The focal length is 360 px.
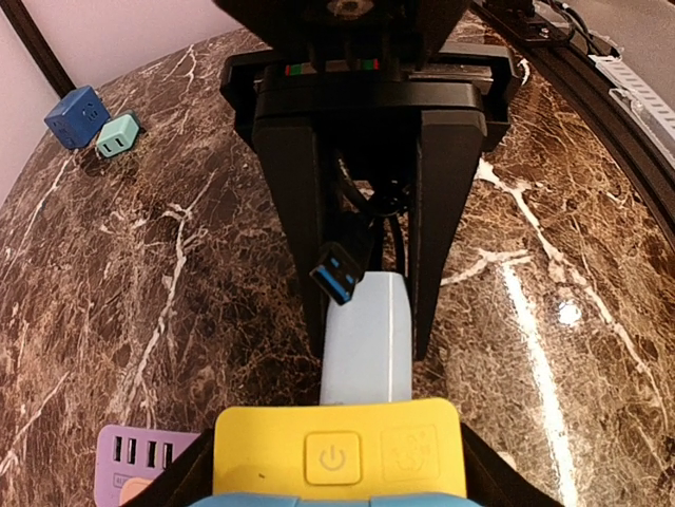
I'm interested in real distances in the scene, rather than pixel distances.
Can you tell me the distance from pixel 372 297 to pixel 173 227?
0.20 metres

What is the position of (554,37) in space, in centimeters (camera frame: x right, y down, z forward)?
(25.2, -24.3, 30.0)

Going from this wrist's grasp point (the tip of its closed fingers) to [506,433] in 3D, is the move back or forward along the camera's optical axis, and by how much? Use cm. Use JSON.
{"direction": "forward", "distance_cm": 4.7}

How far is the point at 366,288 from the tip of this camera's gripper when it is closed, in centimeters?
4.8

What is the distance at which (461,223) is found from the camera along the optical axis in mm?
207

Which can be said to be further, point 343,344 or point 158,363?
point 158,363

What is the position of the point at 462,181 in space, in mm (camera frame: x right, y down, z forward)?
(38, -21, 98)

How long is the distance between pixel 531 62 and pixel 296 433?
38.1cm

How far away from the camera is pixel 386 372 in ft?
0.32

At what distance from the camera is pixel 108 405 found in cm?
18.6

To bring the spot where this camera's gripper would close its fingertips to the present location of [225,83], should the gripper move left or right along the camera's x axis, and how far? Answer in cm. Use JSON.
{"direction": "left", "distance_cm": 3.9}

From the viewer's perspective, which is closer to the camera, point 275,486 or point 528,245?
point 275,486

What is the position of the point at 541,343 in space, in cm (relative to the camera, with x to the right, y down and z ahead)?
(10.8, 4.5, 15.8)

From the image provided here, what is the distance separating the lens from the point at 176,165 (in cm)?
30.1

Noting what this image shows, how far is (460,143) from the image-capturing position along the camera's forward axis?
0.10m

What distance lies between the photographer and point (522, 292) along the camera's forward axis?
0.17 m

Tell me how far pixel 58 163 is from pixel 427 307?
50.5 cm

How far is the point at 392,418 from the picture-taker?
75mm

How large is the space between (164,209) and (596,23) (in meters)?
0.57

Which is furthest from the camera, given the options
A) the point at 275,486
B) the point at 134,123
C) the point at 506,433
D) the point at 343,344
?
the point at 134,123

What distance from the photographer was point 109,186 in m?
0.31

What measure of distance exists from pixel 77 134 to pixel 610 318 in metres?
0.55

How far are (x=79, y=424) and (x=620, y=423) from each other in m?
0.32

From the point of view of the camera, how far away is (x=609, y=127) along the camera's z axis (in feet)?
0.74

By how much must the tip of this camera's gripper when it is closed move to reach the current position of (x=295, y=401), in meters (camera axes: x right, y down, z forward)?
(-0.019, 0.019, 0.078)

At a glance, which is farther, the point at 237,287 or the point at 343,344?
the point at 237,287

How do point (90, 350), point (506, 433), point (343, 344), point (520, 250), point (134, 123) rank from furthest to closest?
point (134, 123) → point (90, 350) → point (520, 250) → point (506, 433) → point (343, 344)
